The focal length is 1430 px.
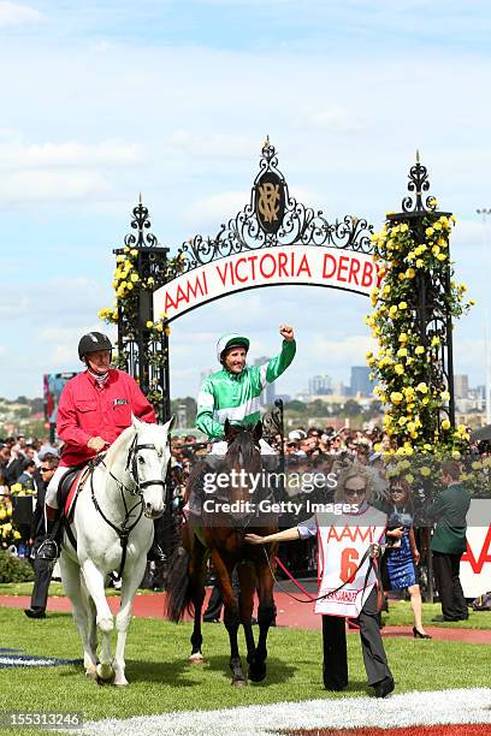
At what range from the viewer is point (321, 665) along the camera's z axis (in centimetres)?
1223

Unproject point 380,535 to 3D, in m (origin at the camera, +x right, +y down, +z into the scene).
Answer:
(0.97, 1.20, 10.23)

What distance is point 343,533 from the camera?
10328mm

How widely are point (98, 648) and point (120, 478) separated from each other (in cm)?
301

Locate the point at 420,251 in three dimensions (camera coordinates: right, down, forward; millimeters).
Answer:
(2240, -1485, 18312)

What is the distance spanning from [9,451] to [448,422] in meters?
14.2

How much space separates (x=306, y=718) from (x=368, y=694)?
114cm

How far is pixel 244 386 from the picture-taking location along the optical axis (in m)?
11.5

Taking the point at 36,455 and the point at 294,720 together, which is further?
the point at 36,455

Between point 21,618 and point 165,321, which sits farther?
point 165,321

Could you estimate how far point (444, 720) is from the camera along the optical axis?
30.4ft

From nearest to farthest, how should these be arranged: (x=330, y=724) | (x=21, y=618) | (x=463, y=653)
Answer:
(x=330, y=724), (x=463, y=653), (x=21, y=618)

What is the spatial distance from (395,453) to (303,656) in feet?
17.1

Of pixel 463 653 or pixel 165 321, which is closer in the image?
pixel 463 653

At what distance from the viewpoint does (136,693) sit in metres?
10.5

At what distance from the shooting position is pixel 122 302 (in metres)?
21.0

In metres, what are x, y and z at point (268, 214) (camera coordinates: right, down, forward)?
(0.32, -2.11, 19.64)

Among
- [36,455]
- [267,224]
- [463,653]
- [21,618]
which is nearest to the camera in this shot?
[463,653]

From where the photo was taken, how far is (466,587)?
1720 cm

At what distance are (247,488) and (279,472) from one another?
916mm

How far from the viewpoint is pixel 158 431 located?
412 inches

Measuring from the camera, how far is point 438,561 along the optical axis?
1608 cm

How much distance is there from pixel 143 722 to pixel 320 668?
314 centimetres
